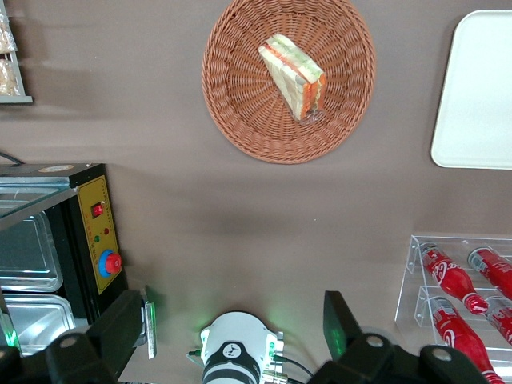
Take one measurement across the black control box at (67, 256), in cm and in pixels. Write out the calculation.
Real size: about 31.6 cm
Edges: (50, 164), (79, 317)
Size in pixels = sqrt((79 - 50)^2 + (317 - 164)^2) = 156 px
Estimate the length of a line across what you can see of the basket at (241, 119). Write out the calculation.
Real size: about 29.2 cm
Edges: (202, 82), (374, 82)
Size in pixels = 374 - 202 = 172 px
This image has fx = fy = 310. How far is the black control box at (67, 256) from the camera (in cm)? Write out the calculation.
Distance = focal length * real size / size in pixels = 310 * 31.6 / 156 = 62.8 cm
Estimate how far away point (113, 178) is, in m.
0.664
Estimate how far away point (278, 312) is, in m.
0.738
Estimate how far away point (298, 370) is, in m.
0.782
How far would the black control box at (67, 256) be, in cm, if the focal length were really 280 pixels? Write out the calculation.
Distance = focal length * real size / size in pixels = 280 * 31.6 / 156 = 56.7 cm
